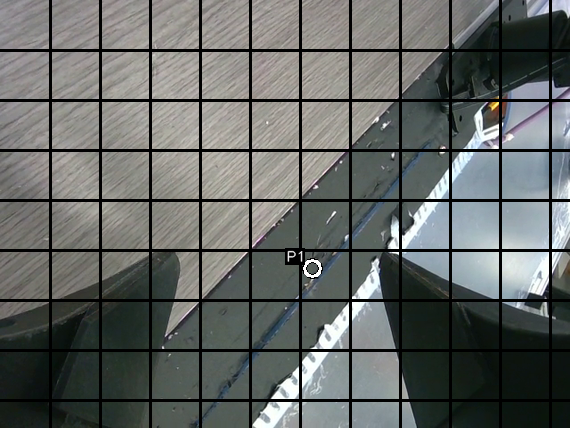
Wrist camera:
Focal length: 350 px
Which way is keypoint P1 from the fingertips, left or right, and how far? 2.4 cm to the right
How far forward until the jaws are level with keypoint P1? 5.7 cm
